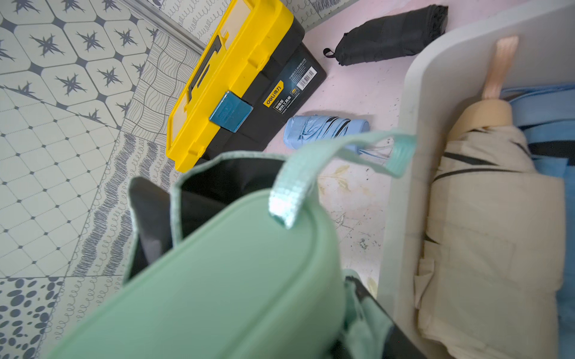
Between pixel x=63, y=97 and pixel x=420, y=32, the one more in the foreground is pixel x=420, y=32.
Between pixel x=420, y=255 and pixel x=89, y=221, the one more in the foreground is pixel x=420, y=255.
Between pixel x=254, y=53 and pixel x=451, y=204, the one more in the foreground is pixel x=451, y=204.
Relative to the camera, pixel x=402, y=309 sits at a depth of 5 inches.
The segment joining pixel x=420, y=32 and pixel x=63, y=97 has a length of 28 inches.
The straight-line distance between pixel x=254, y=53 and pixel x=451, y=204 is 12 inches.
